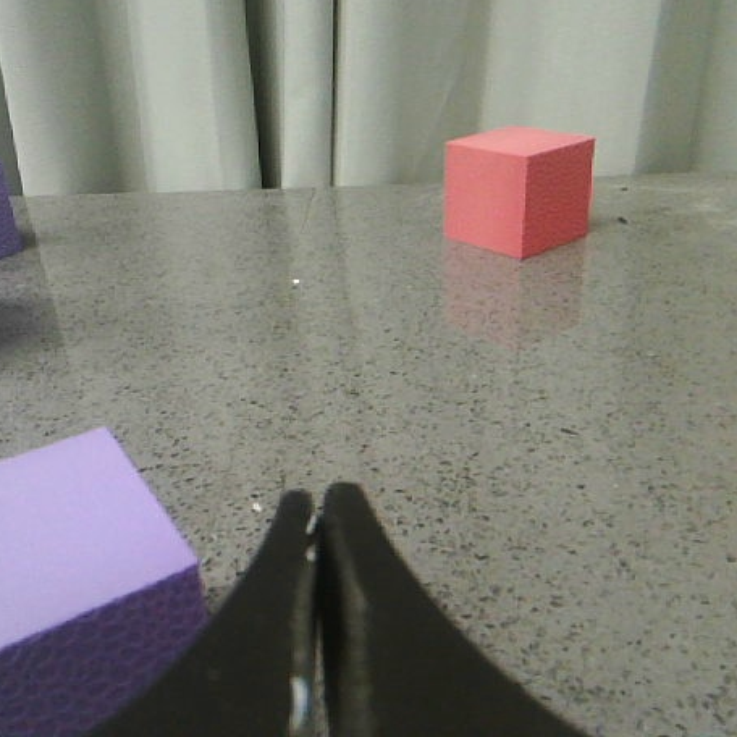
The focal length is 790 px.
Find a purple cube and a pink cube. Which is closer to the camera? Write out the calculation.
Purple cube: at (18, 592), depth: about 14.9 cm
Pink cube: at (516, 199), depth: about 44.5 cm
Depths: 14.9 < 44.5
Closer: purple cube
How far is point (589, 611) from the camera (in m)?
0.21
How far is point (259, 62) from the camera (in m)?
0.62
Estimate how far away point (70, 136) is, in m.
0.64
